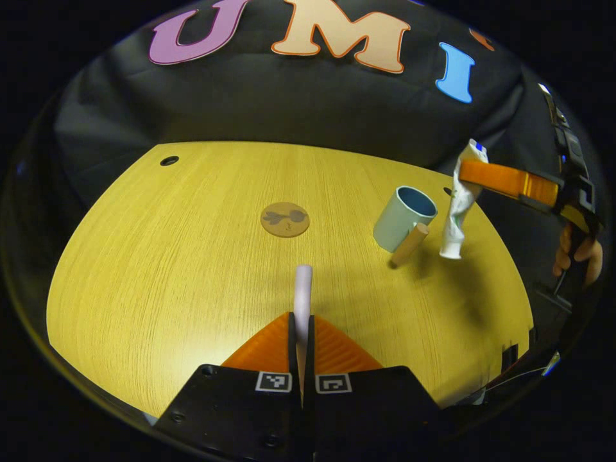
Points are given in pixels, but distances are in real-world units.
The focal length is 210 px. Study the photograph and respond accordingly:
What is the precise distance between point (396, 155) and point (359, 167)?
0.272 metres

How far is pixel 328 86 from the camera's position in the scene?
434mm

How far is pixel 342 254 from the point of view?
30.3 cm

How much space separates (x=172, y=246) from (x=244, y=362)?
0.252 metres

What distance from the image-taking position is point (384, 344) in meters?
0.210

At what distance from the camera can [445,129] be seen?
0.543 m

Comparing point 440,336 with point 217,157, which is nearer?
point 440,336

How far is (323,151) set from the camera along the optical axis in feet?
1.849

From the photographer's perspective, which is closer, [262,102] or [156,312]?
[156,312]

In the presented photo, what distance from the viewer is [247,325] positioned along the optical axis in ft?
0.671

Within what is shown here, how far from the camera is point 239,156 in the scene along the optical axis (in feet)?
1.552

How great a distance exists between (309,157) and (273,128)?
0.580ft

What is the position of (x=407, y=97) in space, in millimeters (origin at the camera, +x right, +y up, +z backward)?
(312, 474, -456)

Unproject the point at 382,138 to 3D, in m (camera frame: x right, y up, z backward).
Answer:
(0.256, 0.361, -0.610)

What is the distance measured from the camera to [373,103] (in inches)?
19.10

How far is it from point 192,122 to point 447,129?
87.8 centimetres

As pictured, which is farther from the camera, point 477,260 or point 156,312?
point 477,260
